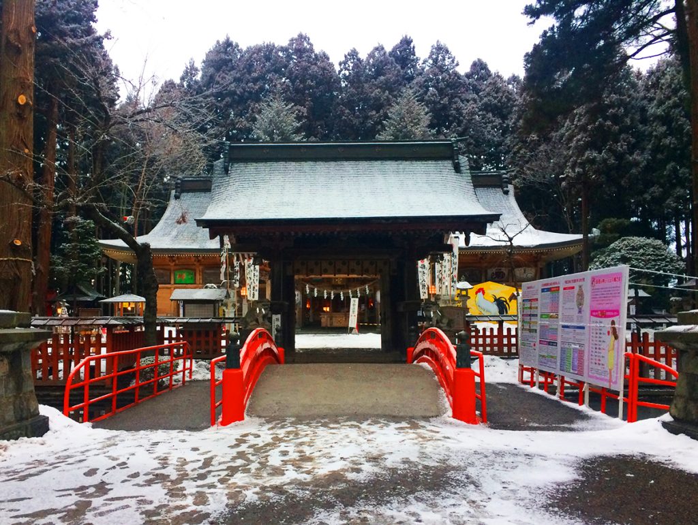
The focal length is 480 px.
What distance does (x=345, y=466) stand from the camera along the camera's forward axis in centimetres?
414

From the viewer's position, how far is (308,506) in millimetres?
3303

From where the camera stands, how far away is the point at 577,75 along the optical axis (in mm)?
12086

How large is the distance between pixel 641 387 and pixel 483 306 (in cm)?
1511

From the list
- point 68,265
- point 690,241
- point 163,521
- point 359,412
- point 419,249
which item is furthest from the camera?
point 690,241

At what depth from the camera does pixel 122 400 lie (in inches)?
400

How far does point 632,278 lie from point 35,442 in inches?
895

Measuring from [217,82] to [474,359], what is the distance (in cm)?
3591

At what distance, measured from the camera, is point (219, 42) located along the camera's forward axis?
4412 cm

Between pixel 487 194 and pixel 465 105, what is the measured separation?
14735 mm

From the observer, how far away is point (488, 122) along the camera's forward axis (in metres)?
40.4

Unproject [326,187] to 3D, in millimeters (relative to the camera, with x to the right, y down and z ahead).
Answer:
(-615, -2021, 12992)

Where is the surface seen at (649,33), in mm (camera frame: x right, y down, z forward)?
(7374, -5629, 11812)

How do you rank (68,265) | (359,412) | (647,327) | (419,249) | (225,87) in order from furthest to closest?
(225,87) > (68,265) > (419,249) > (647,327) > (359,412)

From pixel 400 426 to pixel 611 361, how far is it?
124 inches

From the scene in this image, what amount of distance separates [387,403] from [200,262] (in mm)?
22012

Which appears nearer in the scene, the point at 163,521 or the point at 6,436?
the point at 163,521

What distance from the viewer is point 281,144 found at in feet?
46.1

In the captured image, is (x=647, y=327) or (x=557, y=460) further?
(x=647, y=327)

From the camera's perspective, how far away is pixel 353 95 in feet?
141

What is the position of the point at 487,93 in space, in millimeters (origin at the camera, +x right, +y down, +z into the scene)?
(12005, -14630, 41719)

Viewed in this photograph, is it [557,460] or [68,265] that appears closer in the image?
[557,460]

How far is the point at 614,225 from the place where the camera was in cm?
2536
